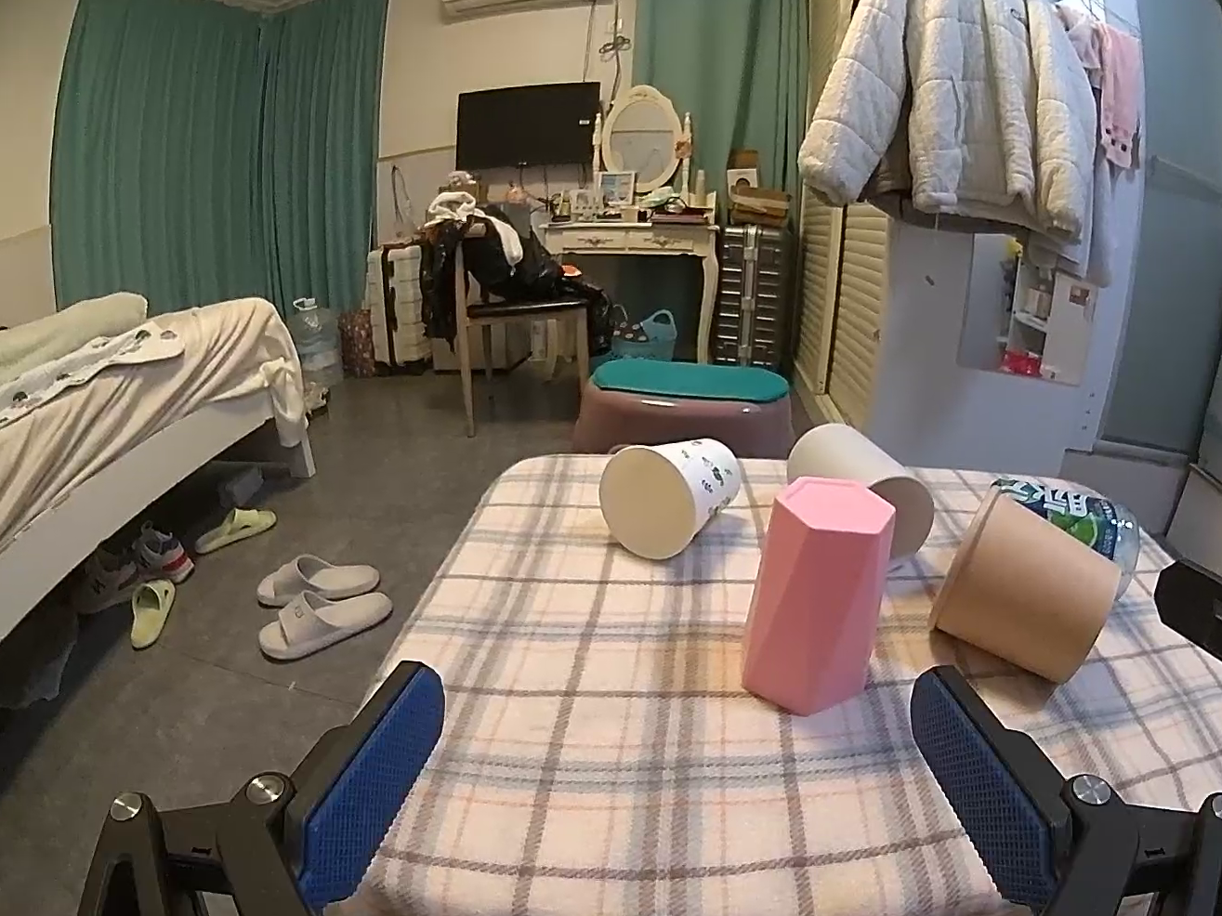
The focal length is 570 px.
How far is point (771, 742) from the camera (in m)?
0.234
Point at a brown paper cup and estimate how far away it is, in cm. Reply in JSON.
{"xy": [1024, 593], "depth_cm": 24.0}
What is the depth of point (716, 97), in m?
2.206
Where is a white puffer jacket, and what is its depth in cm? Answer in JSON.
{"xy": [1034, 119], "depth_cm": 78.3}
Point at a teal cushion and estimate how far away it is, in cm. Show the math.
Location: (678, 379)
Opposite edges: (593, 373), (788, 387)
Apparent span = √((788 − 593)² + (387 − 373)²) = 196 px
Real span ≈ 30.9 cm
Distance = focal length × real span ÷ apparent span = 570 × 30.9 ÷ 196 = 89.9 cm
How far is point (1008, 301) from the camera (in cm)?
122.2
